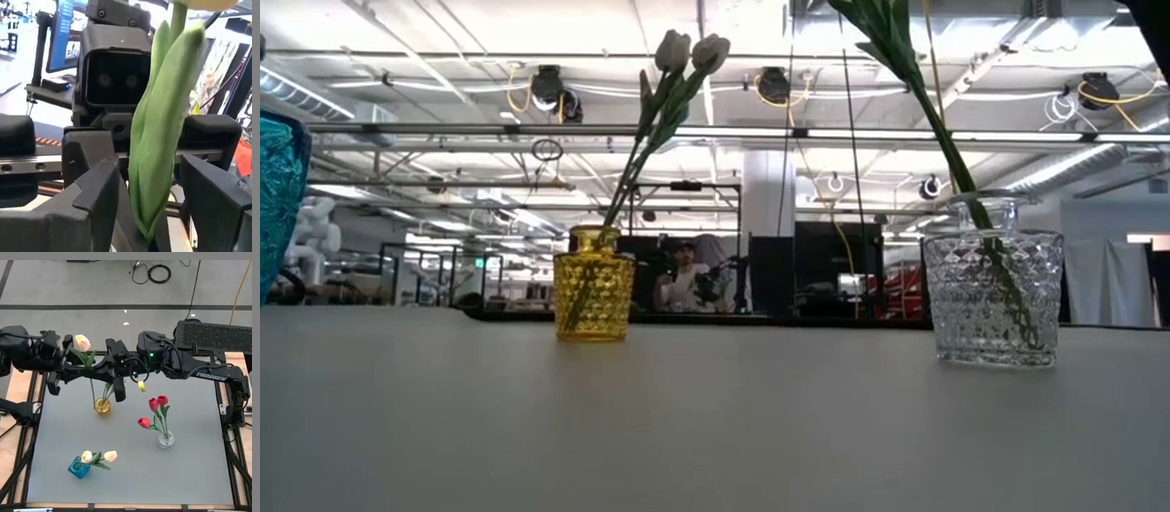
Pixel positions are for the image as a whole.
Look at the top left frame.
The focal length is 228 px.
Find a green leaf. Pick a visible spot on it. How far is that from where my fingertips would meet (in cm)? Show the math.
Where the fingertips would meet: pixel (150, 167), depth: about 11.0 cm
Green leaf: pixel (157, 120), depth: about 8.2 cm
Forward = object depth - fingertip depth = 8.2 - 11.0 = -2.8 cm
Right of the fingertips: about 0.0 cm
Down from the fingertips: about -2.2 cm
Straight-line distance = sqrt(forward^2 + right^2 + down^2) = sqrt((-2.8)^2 + 0.0^2 + (-2.2)^2) = 3.6 cm
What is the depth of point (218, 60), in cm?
423.7
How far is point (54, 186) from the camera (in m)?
0.78
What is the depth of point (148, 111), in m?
0.09
